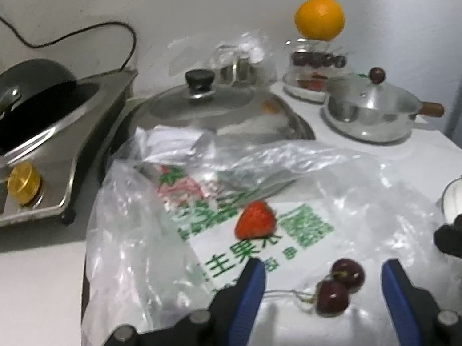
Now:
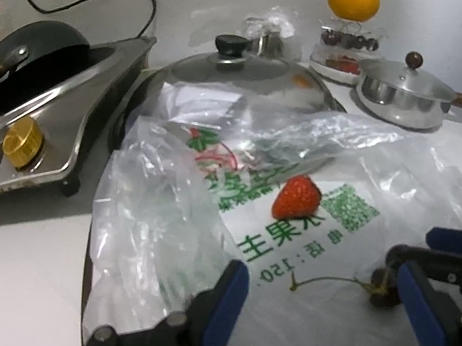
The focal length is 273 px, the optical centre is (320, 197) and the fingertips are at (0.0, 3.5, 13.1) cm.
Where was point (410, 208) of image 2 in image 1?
[361, 223]
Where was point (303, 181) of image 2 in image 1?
[259, 206]
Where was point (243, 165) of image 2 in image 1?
[209, 194]
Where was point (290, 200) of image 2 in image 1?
[248, 222]
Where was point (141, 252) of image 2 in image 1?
[125, 272]
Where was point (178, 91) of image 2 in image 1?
[148, 134]
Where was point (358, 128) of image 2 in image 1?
[306, 154]
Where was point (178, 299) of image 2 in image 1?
[153, 308]
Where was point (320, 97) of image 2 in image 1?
[285, 121]
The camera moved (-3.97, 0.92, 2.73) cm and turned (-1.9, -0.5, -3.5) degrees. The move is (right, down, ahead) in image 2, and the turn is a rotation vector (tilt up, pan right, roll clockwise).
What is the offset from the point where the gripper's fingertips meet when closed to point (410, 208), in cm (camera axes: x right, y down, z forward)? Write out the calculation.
Same point in image 1: (361, 223)
Lens distortion: small
Without the rotation = (361, 223) rotated by (1.9, 0.5, 3.5) degrees = (362, 216)
Disparity in x = 362 - 410 = -48 px
Pixels from centre = 362 - 320 = 42 px
Depth = (focal length * move right - pixels from centre * move ahead) / disparity = (273 * (-3.97) - 42 * 2.73) / (-48) = (-1083.81 - 114.66) / (-48) = -1198.47 / (-48) = 25.0 cm
Right of the camera ~ 8.5 cm
Down from the camera ~ 1.1 cm
From the fingertips = (right, down, depth) - fingertips = (8.5, 1.1, 25.0) - (0.0, 3.5, 13.1) = (8.5, -2.4, 11.9) cm
Between the fingers? no
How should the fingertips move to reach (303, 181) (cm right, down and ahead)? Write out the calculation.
Same point in image 1: (259, 206)
Lens distortion: small
Without the rotation = (259, 206) rotated by (1.9, 0.5, 3.5) degrees = (261, 193)
Disparity in x = 261 - 303 = -42 px
Pixels from centre = 261 - 320 = -59 px
Depth = (focal length * move right - pixels from centre * move ahead) / disparity = (273 * (-3.97) - (-59) * 2.73) / (-42) = (-1083.81 - (-161.07)) / (-42) = -922.74 / (-42) = 22.0 cm
Right of the camera = (x - centre x) * depth / focal length = (303 - 320) * 22.0 / 273 = -1.4 cm
Down from the camera = (y - centre y) * depth / focal length = (181 - 197) * 22.0 / 273 = -1.3 cm
From the fingertips = (right, down, depth) - fingertips = (-1.4, -1.3, 22.0) - (0.0, 3.5, 13.1) = (-1.4, -4.8, 8.9) cm
Between the fingers? no
